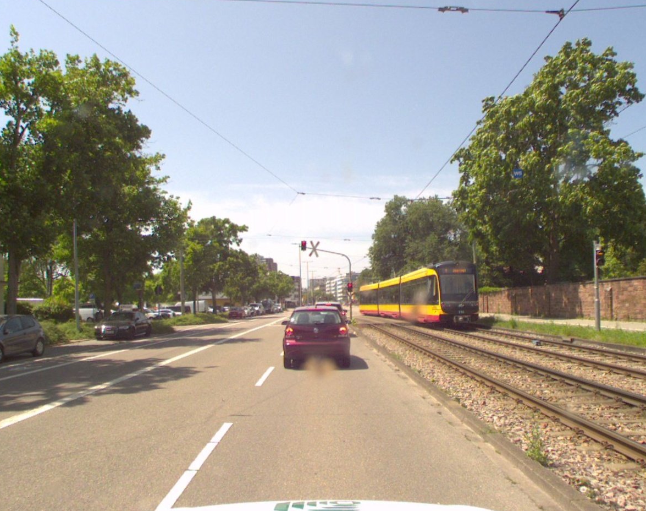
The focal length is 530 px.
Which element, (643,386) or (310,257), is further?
(310,257)

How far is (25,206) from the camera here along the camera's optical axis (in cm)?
2066

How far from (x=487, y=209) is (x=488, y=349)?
2374 cm

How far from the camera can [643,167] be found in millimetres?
32908

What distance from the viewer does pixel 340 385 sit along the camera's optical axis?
31.8 ft

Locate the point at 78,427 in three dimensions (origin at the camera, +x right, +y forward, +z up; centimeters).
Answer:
(-311, 652, -215)

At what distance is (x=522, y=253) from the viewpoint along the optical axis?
36128mm

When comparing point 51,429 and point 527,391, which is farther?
point 527,391

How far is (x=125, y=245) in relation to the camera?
3055 centimetres

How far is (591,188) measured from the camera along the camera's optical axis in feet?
102

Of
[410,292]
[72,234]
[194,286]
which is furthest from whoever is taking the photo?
[194,286]

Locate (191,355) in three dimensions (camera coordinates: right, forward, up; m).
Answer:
(-3.99, 15.76, -3.00)

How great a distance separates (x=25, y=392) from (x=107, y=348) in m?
12.5

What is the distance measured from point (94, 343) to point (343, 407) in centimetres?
2031

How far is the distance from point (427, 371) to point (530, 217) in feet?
73.2

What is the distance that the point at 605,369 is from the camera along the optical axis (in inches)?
453

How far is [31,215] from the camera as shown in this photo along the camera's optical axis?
22478mm

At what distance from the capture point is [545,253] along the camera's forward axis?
37.3 meters

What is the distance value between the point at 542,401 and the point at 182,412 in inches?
200

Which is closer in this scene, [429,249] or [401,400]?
[401,400]

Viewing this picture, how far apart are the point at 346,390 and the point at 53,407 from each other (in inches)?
185

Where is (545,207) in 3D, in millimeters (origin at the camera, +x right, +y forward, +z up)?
(14147, 34801, 2878)

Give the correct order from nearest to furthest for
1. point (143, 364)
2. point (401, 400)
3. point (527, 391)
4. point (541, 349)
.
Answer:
point (401, 400) → point (527, 391) → point (143, 364) → point (541, 349)
